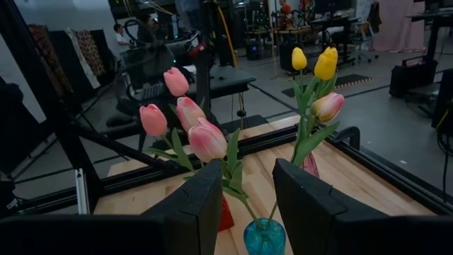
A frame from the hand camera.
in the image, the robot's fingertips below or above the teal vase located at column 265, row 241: above
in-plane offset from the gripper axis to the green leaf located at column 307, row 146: 9.6 cm to the right, 7.6 cm down
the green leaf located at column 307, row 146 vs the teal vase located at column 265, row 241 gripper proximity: green leaf
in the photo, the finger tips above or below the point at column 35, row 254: above
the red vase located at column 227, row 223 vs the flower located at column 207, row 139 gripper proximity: flower
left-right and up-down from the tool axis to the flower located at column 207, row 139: 3.0 cm to the left, 2.7 cm down
